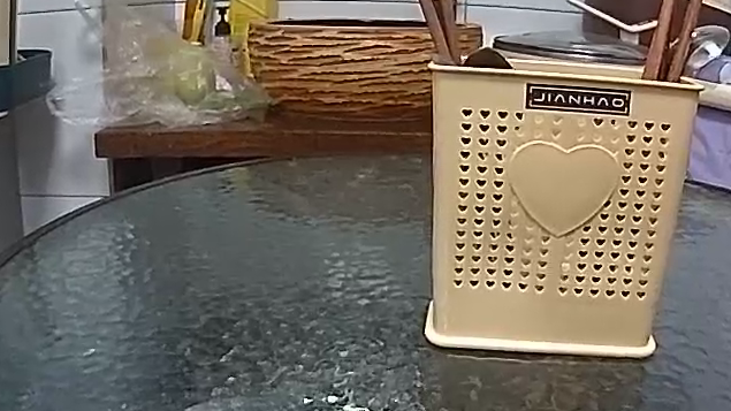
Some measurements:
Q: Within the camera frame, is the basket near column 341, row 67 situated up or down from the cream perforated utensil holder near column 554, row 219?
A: Up.
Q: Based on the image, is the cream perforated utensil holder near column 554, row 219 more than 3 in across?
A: Yes.
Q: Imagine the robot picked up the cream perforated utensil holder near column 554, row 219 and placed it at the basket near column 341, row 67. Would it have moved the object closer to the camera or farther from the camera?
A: Farther.
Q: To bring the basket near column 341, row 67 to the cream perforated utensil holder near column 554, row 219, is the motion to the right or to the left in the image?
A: Right.
